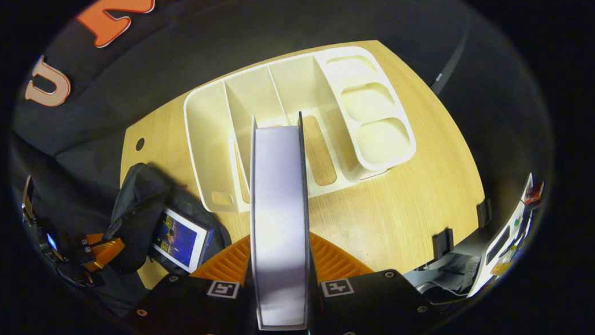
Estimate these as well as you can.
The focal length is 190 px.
Does the surface at (326, 108) appear closer to the camera than the surface at (179, 83) in this picture? -> Yes.
How much distance separates the camera from the surface at (194, 106)? -> 10.9 inches.
What's the depth of the surface at (307, 101) in this frame? -> 14.9 inches.
depth from camera for the surface at (167, 180) -> 15.2 inches.
how far away is the surface at (194, 106) from the surface at (167, 180) -> 9.9 inches.
Tell me how far it is between the surface at (415, 187) and the surface at (344, 237). -> 7.7 inches.
Does the surface at (415, 187) lie beyond 20 inches of the camera? -> No.
At what distance from the camera does the surface at (344, 237) appear? -> 13.2 inches.
